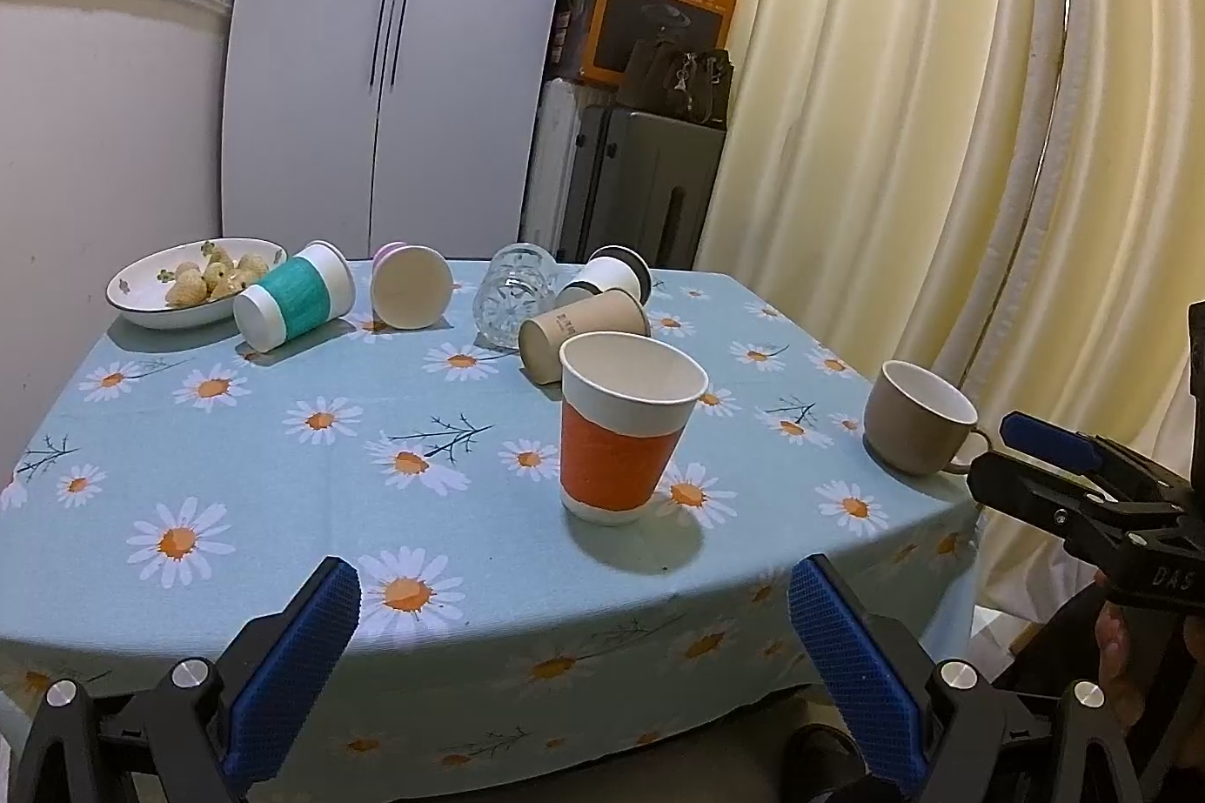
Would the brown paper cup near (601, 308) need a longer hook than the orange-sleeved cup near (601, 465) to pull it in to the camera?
yes

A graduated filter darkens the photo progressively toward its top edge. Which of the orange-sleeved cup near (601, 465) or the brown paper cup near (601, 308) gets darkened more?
the brown paper cup

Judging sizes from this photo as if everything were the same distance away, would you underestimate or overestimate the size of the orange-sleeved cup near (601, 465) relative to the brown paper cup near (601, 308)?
overestimate

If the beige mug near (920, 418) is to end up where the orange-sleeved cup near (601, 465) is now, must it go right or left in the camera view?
left

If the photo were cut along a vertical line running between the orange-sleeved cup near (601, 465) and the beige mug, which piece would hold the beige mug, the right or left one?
right

